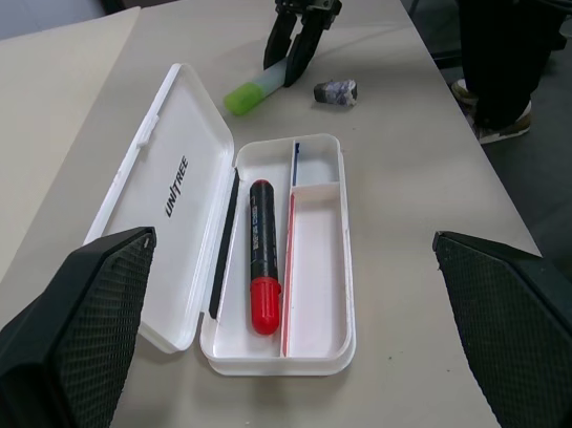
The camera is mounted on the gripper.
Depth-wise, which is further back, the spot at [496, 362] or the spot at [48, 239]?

the spot at [48, 239]

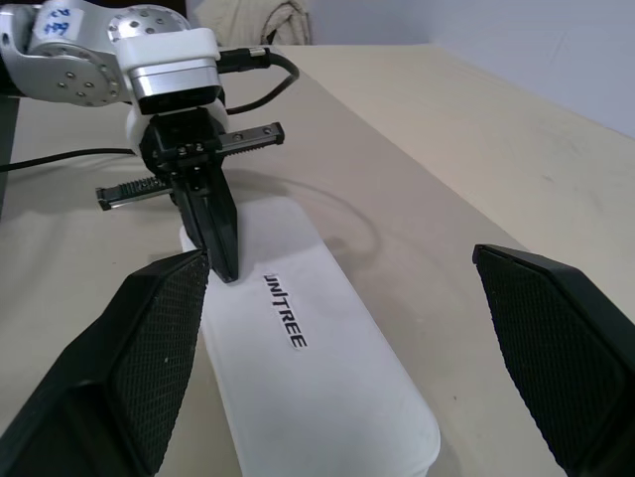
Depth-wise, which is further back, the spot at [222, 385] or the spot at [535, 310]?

the spot at [222, 385]

